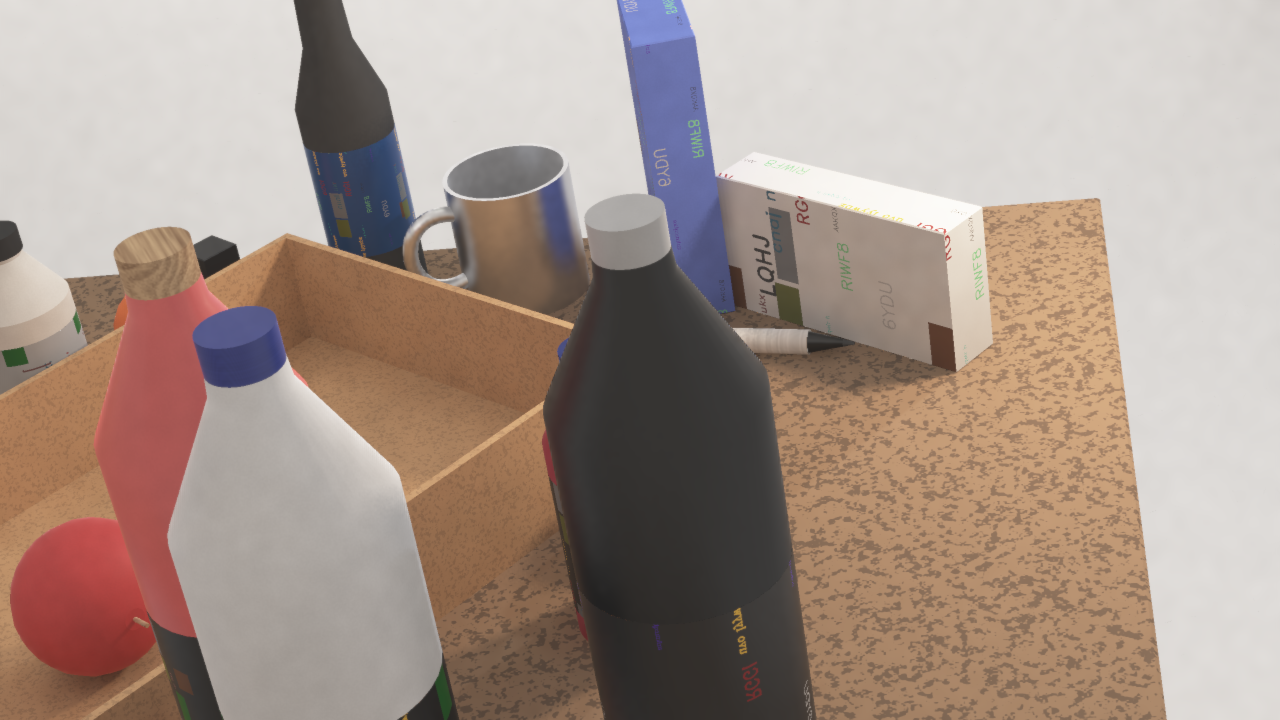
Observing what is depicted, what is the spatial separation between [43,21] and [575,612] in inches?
131.69

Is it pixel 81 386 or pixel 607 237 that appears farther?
pixel 81 386

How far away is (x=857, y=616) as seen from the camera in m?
1.089

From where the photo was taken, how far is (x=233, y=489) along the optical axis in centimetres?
77.7

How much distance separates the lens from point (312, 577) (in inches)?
30.69

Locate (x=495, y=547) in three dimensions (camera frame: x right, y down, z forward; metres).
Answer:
(-0.076, 0.099, 1.158)

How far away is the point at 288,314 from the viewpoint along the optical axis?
140.4cm

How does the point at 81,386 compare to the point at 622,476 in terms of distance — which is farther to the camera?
the point at 81,386

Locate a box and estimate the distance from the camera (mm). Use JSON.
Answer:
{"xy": [857, 259], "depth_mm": 1284}

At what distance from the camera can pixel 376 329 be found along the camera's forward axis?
1.367 m

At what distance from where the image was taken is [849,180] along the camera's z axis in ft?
4.271

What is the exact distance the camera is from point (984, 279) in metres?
1.269

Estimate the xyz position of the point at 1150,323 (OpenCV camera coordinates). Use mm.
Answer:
(611, -44, 2635)

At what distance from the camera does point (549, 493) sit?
1.180m

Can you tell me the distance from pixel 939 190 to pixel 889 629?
199.8 cm

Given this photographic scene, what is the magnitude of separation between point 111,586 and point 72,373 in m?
0.234

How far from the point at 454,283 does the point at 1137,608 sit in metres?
0.529
